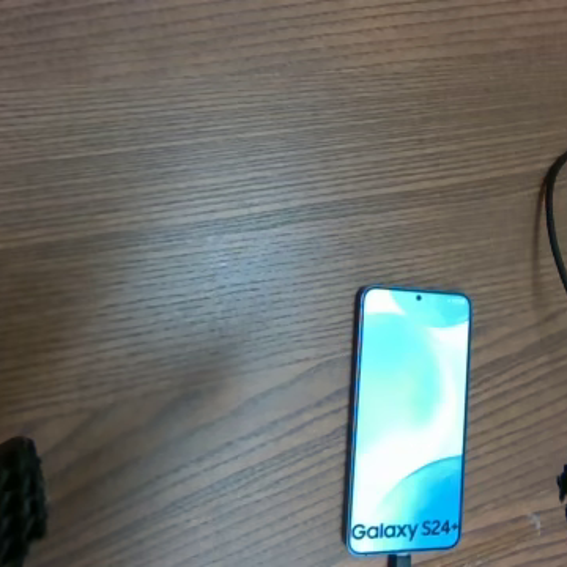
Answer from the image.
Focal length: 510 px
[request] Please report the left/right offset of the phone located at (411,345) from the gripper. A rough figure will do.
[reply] Estimate: 74 millimeters to the right.
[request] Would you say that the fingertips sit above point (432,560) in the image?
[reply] Yes.
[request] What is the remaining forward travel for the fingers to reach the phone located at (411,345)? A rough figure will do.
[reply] Approx. 190 millimeters.
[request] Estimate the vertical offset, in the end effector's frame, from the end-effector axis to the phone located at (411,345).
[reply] Move the gripper 97 millimeters down.
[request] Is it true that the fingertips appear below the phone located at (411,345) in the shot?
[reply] Yes.
